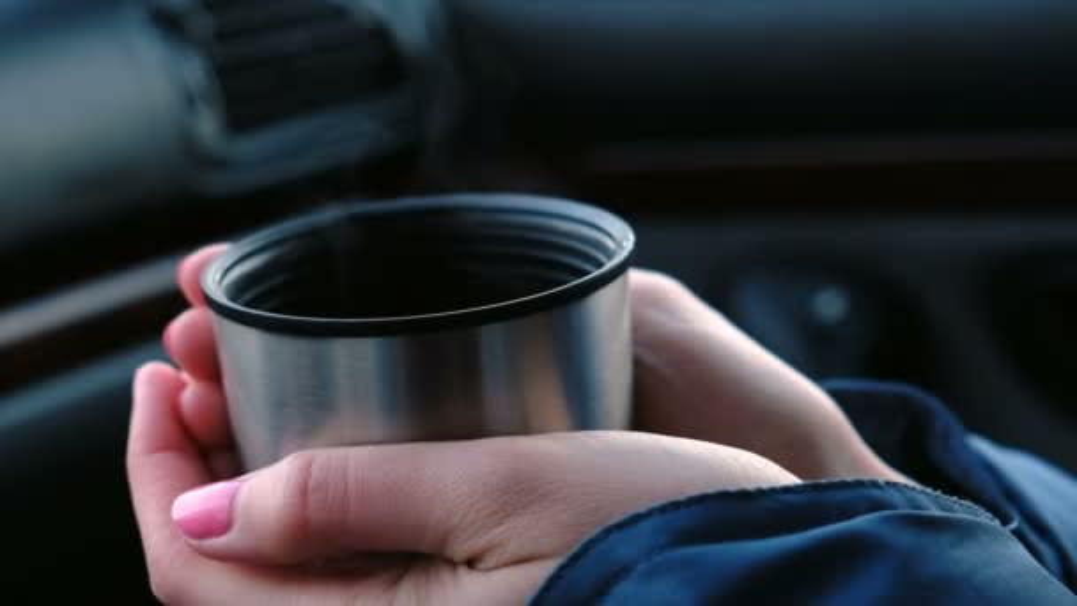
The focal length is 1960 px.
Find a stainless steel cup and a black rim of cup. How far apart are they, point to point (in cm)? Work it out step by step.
Stainless steel cup: at (426, 323), depth ≈ 33.2 cm
Black rim of cup: at (418, 264), depth ≈ 41.0 cm
Difference in the image plane ≈ 1.3 cm
Depth difference = 41.0 - 33.2 = 7.8 cm
Total distance = √(difference in the image plane² + depth difference²) = √(1.3² + 7.8²) = 7.9 cm
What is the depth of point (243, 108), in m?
0.58
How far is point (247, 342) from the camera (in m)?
0.35
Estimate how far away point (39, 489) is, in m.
0.49
